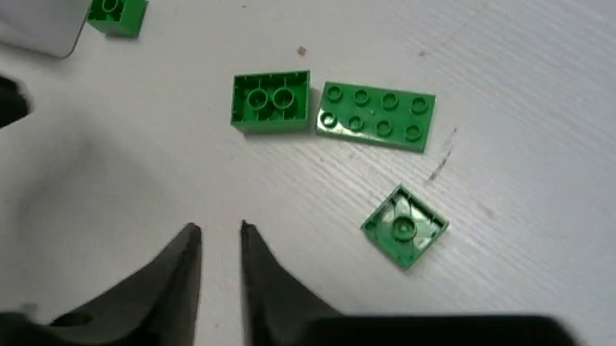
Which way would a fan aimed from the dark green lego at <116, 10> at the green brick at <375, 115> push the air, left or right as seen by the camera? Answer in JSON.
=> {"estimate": "right"}
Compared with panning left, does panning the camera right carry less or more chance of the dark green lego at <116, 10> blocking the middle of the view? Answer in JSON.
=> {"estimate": "less"}
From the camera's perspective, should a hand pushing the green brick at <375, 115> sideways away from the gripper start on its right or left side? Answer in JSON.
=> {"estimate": "left"}
